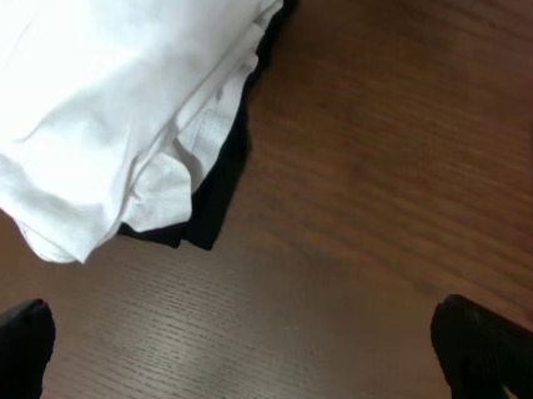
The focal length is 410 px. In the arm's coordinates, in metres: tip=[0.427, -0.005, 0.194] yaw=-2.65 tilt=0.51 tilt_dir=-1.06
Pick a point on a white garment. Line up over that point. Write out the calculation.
White garment: pixel (59, 91)
Going straight down, the gripper lands at: (246, 235)
Offset right in the picture ~ -0.102 m
Offset up in the picture ~ 0.085 m
Picture right, in the arm's axes = (cos(yaw), sin(yaw)) = (cos(-2.65), sin(-2.65)) = (-0.882, -0.472)
Picture up, in the arm's axes = (-sin(yaw), cos(yaw)) = (0.472, -0.882)
Move = offset right * picture right + offset up * picture up = -0.102 * (-0.882, -0.472) + 0.085 * (0.472, -0.882) = (0.130, -0.027) m
New position = tip + move = (0.427, -0.005) + (0.130, -0.027) = (0.557, -0.032) m
Length of the move = sqrt(0.130**2 + (-0.027)**2) = 0.133 m
Lined up before the move (within 0.02 m)? 0.133 >= 0.02, so no
